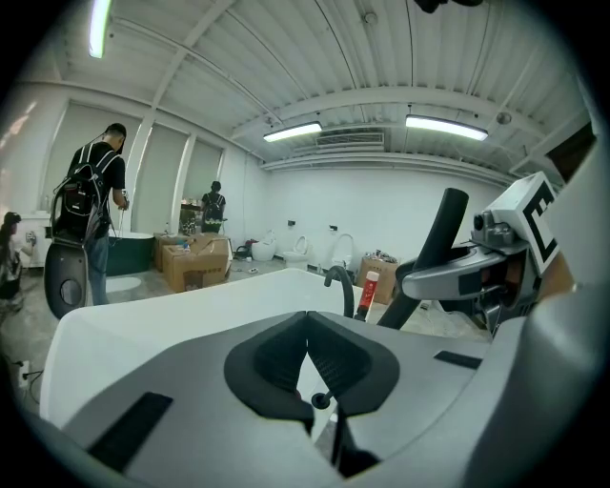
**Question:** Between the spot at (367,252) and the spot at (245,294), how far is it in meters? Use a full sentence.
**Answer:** The vector from the spot at (245,294) to the spot at (367,252) has a length of 3.20 m.

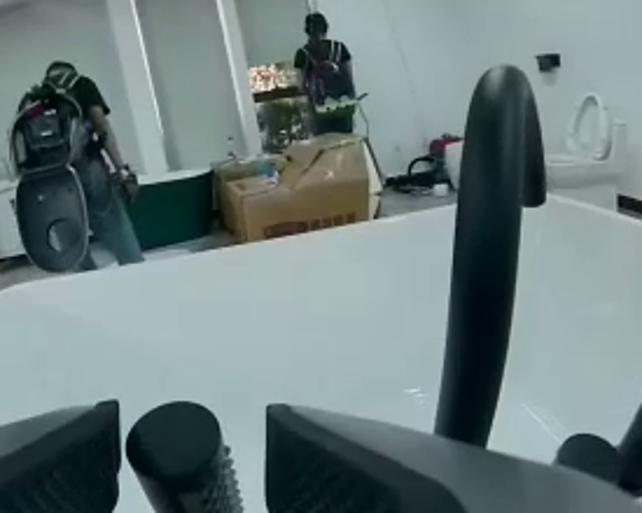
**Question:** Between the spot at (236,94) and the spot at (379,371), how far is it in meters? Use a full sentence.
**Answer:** The vector from the spot at (379,371) to the spot at (236,94) has a length of 3.50 m.

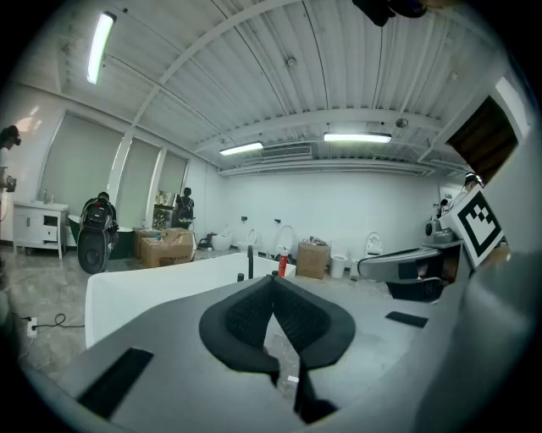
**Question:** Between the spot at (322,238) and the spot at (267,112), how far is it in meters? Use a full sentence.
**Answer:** The vector from the spot at (267,112) to the spot at (322,238) has a length of 3.63 m.

